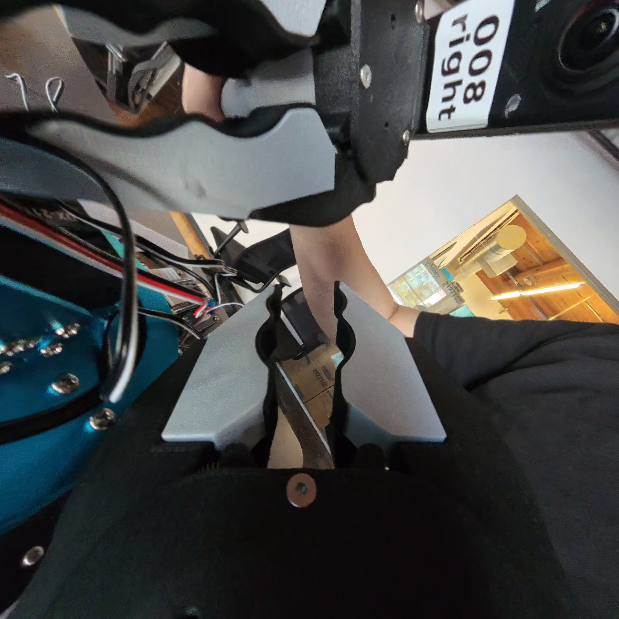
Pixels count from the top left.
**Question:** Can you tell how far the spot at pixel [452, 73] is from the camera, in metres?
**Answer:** 0.105 metres

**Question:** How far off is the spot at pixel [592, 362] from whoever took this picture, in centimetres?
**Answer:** 22.8 centimetres

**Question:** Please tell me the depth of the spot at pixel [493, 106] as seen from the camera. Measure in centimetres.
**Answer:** 9.7 centimetres

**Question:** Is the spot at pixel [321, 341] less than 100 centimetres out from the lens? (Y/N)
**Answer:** N

